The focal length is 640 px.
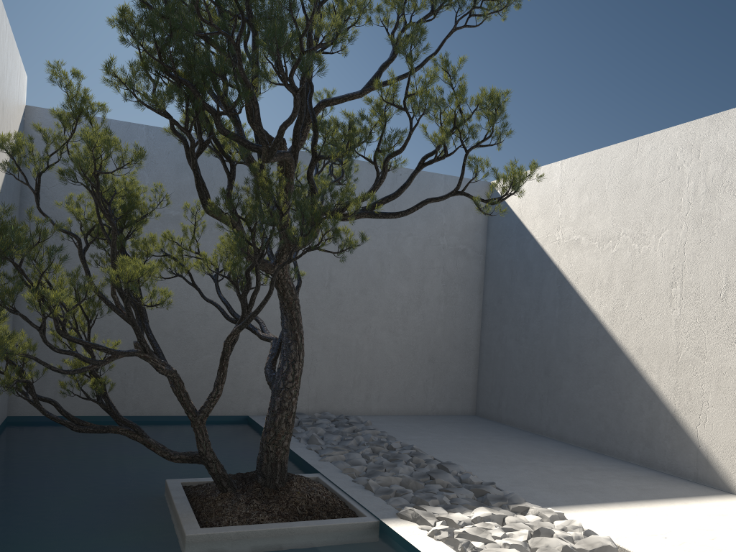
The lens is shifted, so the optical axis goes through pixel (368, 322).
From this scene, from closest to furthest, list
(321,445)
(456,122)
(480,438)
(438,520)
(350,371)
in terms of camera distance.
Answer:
(456,122) < (438,520) < (321,445) < (480,438) < (350,371)

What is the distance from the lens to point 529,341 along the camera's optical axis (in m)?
6.64

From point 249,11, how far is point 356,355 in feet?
14.5

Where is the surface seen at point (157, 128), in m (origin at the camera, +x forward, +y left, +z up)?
(6.03, 2.00, 1.84)

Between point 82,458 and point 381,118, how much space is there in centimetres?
327

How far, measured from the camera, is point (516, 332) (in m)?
6.86

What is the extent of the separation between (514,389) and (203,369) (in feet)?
10.7

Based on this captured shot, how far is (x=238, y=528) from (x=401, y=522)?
33.4 inches

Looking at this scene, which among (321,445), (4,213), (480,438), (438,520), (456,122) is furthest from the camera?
(480,438)

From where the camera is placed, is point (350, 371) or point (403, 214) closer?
point (403, 214)

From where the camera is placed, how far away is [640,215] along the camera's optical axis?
17.6 feet

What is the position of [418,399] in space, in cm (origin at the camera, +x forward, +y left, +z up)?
(721, -57, -87)

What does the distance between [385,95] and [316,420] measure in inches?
158

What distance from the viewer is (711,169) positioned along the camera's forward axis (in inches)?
187

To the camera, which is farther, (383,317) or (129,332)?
(383,317)

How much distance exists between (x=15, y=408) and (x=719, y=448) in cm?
576

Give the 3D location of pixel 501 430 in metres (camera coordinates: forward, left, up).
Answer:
(6.50, -1.36, -1.11)

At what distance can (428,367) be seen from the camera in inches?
285

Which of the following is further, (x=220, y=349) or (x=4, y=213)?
(x=220, y=349)

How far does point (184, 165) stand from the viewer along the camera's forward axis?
614 cm

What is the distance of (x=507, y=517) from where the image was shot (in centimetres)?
352

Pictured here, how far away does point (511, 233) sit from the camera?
704cm

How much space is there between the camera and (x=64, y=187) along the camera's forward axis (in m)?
5.74
